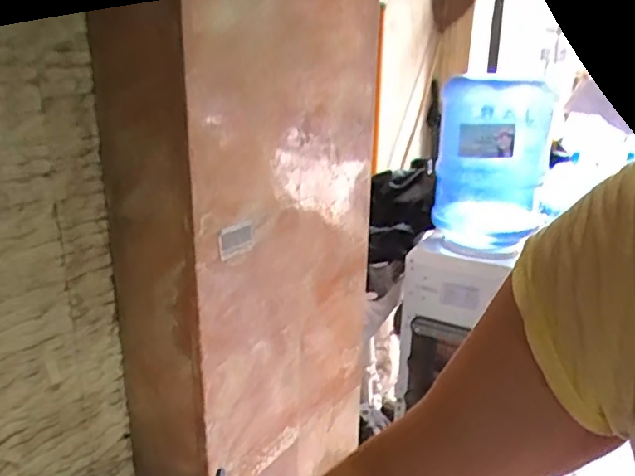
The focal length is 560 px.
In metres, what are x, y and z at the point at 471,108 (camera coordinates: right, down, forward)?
(0.372, -0.315, 1.360)

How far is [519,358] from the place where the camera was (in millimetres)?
316

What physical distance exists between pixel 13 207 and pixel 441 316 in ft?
3.266

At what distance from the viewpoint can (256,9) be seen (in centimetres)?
67.1

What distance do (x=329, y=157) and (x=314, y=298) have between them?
0.214 metres

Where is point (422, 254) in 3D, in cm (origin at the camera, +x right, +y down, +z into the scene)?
(25.9, 4.0, 137.9)

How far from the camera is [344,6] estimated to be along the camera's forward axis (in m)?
0.798

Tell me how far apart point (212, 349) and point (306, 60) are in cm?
39.9

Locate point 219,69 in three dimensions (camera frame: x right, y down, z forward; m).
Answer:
(-0.108, -0.185, 0.616)

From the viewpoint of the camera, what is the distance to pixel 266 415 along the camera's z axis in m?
0.821

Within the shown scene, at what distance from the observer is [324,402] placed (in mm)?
963

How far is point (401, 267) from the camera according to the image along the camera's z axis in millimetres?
1414

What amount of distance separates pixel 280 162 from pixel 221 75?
0.511 feet

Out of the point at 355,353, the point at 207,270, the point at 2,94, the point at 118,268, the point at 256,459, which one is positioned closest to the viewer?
the point at 2,94

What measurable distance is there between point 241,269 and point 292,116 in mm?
214

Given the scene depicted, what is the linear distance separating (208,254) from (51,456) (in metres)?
0.343

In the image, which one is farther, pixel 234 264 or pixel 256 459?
pixel 256 459

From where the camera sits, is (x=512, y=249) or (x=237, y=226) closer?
(x=237, y=226)

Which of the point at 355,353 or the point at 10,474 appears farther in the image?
the point at 355,353

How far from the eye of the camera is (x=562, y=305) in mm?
263

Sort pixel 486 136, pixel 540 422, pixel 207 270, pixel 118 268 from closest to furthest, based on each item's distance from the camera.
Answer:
pixel 540 422, pixel 207 270, pixel 118 268, pixel 486 136

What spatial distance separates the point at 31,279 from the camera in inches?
25.83

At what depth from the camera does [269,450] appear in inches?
33.39
